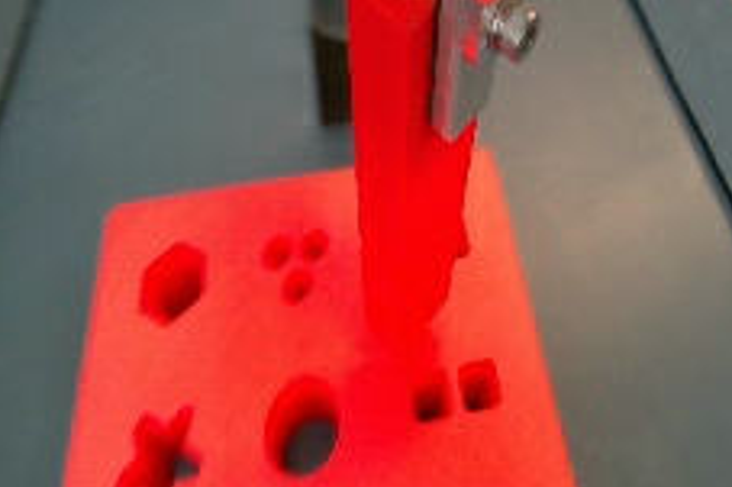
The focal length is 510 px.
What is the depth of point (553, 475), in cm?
23.0
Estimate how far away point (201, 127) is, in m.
0.385
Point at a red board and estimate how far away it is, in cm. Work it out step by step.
Location: (224, 320)
Edges: (85, 372), (543, 372)
Apparent size = 543 - 85 = 458 px
Actual size ≈ 22.8 cm
Depth = focal length × actual size / apparent size = 510 × 22.8 / 458 = 25.4 cm
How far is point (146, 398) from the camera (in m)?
0.243
